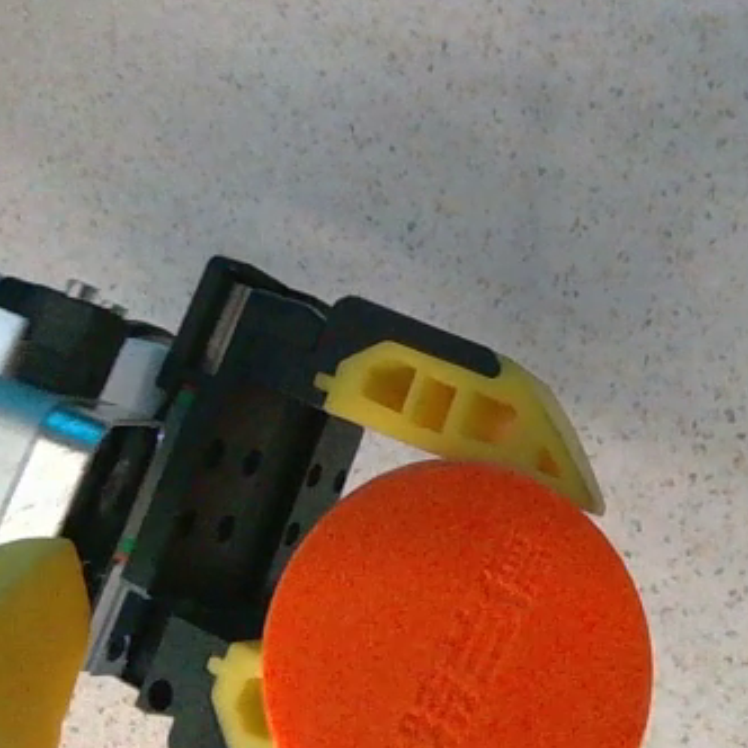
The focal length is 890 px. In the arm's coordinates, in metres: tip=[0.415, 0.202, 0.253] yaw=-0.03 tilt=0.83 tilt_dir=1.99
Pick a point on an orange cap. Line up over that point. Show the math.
Orange cap: pixel (458, 640)
Where the gripper would land: (527, 565)
Offset right in the image ≈ -0.008 m
Offset up in the image ≈ -0.009 m
Image right, in the arm's axes = (cos(yaw), sin(yaw)) = (cos(-0.03), sin(-0.03)) = (1.000, -0.030)
Image up, in the arm's axes = (-sin(yaw), cos(yaw)) = (0.030, 1.000)
Move = offset right × image right + offset up × image up = -0.008 × (1.000, -0.030) + (-0.009) × (0.030, 1.000) = (-0.008, -0.009) m
Target = tip + move = (0.415, 0.202) + (-0.008, -0.009) = (0.407, 0.193) m
Length of the move = √((-0.008)² + (-0.009)²) = 0.012 m
Lined up before the move (within 0.02 m)? 0.012 < 0.02, so yes
